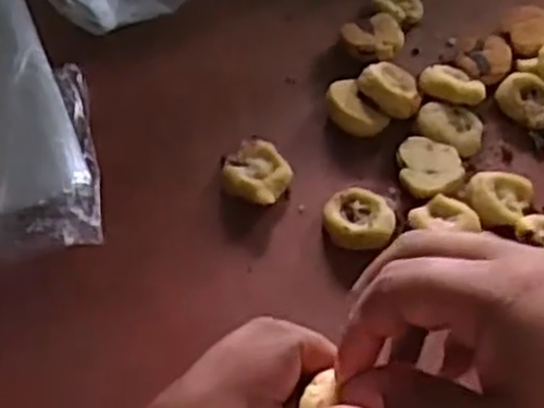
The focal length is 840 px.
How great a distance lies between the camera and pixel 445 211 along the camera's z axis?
1.543 feet

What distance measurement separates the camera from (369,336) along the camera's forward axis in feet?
0.976

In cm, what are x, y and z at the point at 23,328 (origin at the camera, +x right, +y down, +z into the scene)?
(-12.1, 6.0, 41.1)

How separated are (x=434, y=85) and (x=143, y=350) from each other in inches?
9.20

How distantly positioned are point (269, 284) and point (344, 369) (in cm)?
15.4

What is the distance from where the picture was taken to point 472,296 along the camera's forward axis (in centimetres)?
27.1

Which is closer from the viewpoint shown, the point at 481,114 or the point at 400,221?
the point at 400,221

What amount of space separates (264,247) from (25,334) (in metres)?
0.133

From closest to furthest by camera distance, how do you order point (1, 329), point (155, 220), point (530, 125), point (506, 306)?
point (506, 306)
point (1, 329)
point (155, 220)
point (530, 125)

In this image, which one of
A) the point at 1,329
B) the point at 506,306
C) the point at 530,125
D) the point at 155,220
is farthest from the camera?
the point at 530,125

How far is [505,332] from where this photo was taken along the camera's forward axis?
266 millimetres

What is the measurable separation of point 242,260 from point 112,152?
9.6 centimetres

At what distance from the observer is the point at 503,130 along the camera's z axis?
52.2cm

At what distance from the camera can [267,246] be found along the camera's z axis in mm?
463

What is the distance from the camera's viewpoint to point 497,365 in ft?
0.879

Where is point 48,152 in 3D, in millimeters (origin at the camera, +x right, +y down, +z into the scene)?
(-121, -28, 451)

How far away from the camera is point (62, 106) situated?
1.560ft

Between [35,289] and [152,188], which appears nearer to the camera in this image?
[35,289]

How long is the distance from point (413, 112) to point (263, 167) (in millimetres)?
102

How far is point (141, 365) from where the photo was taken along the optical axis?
0.416m

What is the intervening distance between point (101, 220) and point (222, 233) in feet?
0.216

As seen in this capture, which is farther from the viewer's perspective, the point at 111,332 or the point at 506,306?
the point at 111,332

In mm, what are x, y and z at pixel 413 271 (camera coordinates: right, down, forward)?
(48, 23, 284)
